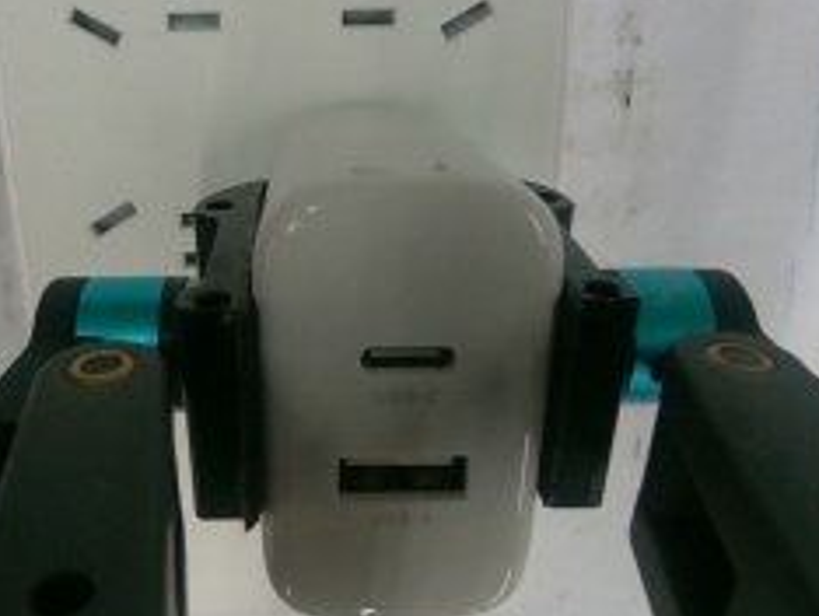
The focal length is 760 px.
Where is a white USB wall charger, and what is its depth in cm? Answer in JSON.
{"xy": [411, 243], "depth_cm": 8.2}
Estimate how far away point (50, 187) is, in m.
0.114
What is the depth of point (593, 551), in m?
0.168
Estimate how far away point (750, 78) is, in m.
0.138
